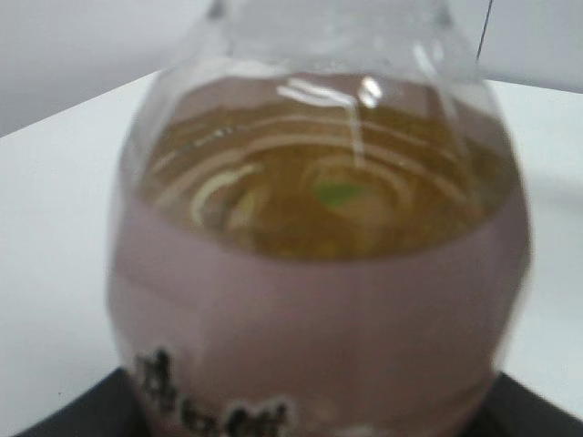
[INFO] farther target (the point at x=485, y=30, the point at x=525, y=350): the point at x=485, y=30
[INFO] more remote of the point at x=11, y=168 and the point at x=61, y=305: the point at x=11, y=168
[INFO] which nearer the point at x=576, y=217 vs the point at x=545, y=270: the point at x=545, y=270
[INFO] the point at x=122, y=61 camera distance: 19.7 inches
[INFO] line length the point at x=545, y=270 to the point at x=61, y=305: 9.7 inches
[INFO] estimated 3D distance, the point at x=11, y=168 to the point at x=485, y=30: 17.6 inches
